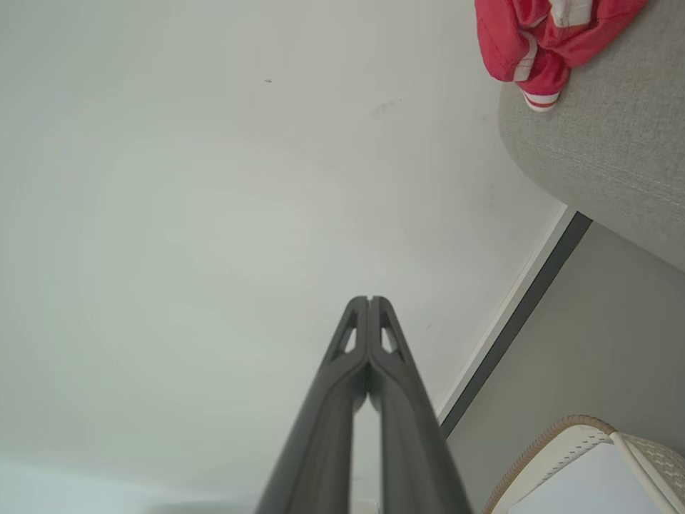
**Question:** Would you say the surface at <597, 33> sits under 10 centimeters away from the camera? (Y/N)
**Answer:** N

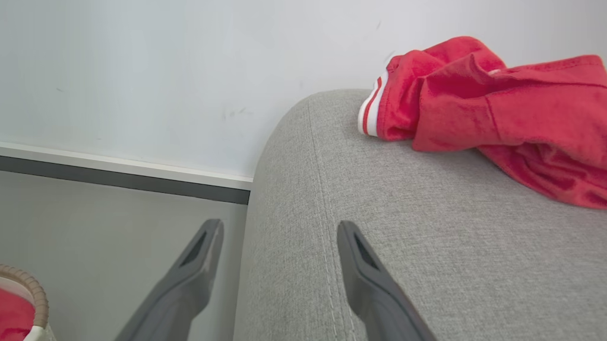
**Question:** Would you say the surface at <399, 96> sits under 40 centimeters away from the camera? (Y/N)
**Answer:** Y

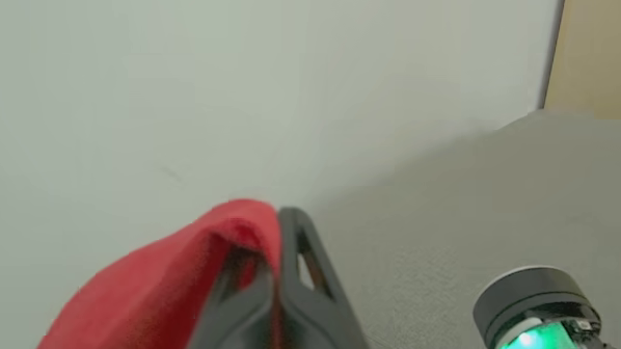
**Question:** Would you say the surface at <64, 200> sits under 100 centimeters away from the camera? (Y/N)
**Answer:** Y

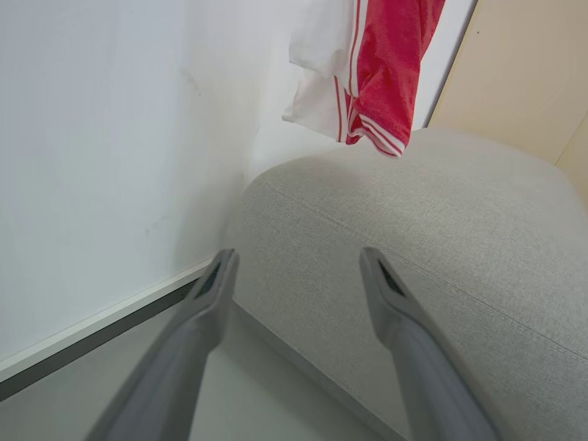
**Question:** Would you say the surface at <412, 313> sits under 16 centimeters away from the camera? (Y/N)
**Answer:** Y

